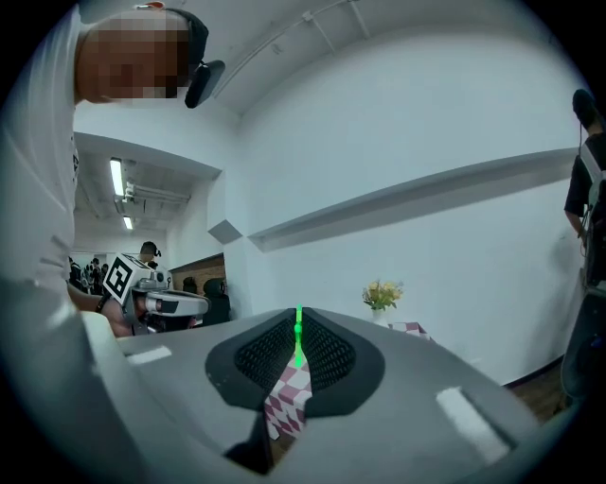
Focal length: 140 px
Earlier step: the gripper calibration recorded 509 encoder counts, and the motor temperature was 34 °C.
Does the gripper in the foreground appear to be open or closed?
Closed or nearly closed
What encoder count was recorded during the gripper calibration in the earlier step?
509 encoder counts
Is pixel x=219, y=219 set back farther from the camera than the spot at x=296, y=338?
yep
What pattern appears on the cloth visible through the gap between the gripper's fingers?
A checkered pattern
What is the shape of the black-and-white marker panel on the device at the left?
Square
